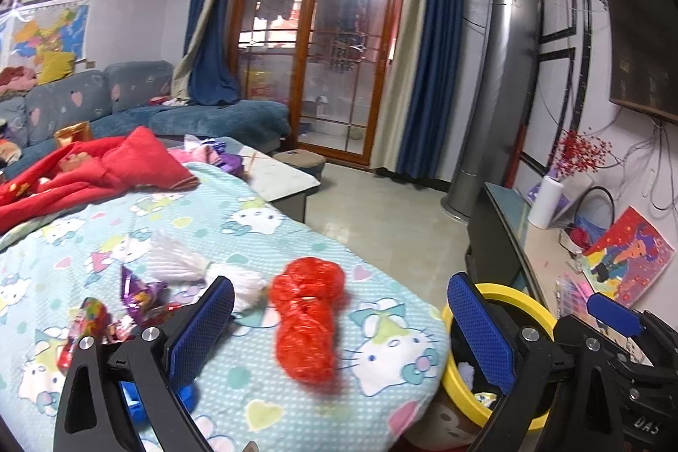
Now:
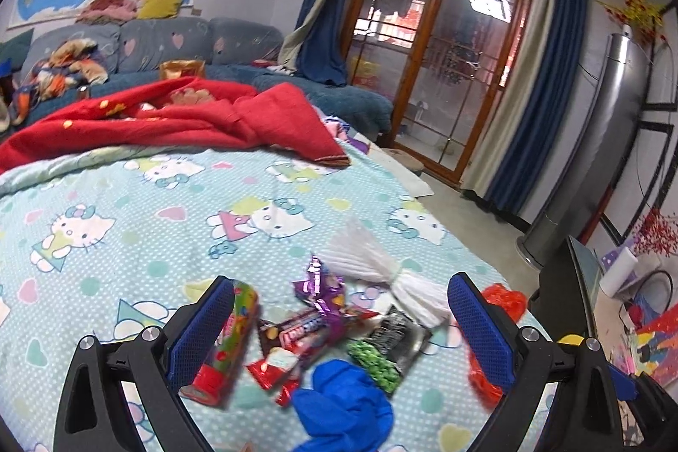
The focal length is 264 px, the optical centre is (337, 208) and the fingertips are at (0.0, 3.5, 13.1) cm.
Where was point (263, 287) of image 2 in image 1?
[114, 301]
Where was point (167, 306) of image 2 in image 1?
[61, 326]
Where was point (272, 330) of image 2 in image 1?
[111, 328]
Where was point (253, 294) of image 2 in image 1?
[101, 305]
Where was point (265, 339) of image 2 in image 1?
[110, 335]
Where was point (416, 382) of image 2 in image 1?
[223, 361]
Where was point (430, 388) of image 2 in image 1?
[237, 366]
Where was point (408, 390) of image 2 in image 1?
[215, 368]
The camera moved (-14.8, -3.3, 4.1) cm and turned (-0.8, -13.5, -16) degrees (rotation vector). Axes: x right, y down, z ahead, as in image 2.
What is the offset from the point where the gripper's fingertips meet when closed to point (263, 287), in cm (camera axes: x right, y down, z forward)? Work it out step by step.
In image 1: (114, 301)
Lens distortion: too large to triangulate
Depth ≈ 21.3 cm
Right of the camera ≈ -6.4 cm
Down from the camera ≈ 6.8 cm
From the fingertips = (right, down, depth) - fingertips = (-6.4, 6.8, 21.3) - (0.0, 3.5, 13.1) = (-6.4, 3.3, 8.2) cm
If I closed now, would that point be between the fingertips? no
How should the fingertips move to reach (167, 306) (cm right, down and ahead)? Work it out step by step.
In image 1: (61, 326)
Lens distortion: large, but it mostly cancels out here
Corrected for the turn = (61, 326) rotated by (0.8, 13.5, 16) degrees = (152, 243)
Parallax in y = 243 - 306 = -63 px
Pixels from centre = 243 - 208 = 35 px
Depth = (focal length × move down - pixels from centre × move ahead) / parallax = (264 × (-3.3) - 35 × 4.1) / (-63) = (-871.2 - 143.5) / (-63) = -1014.7 / (-63) = 16.1 cm
Right of the camera ≈ -13.0 cm
Down from the camera ≈ 7.5 cm
From the fingertips = (right, down, depth) - fingertips = (-13.0, 7.5, 16.1) - (0.0, 3.5, 13.1) = (-13.0, 4.0, 3.0) cm
If I closed now, would that point be between the fingertips? no
